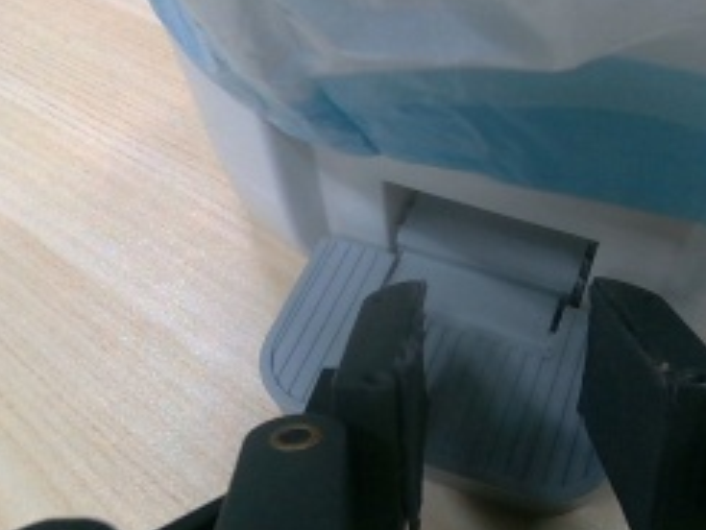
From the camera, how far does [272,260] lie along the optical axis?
0.496 feet

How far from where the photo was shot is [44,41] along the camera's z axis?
0.221m

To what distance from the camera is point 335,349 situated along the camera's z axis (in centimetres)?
10.1

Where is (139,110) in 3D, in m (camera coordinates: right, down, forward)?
(-0.060, -0.044, 0.192)

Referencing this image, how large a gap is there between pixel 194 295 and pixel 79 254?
32 millimetres

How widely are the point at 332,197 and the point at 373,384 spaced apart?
0.050 m

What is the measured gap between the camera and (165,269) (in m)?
0.153

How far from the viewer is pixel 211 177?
172mm

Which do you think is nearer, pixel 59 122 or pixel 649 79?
pixel 649 79

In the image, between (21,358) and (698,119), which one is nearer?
(698,119)

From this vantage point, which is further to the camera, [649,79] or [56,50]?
[56,50]

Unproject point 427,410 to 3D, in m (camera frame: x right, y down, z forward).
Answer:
(0.011, 0.021, 0.089)

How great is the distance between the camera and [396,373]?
71mm

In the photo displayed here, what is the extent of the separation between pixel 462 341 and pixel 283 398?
0.029 meters

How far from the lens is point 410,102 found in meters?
0.078

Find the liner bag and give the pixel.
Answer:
[586,73]

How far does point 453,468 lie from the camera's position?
0.090 m

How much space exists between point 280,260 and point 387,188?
0.143ft
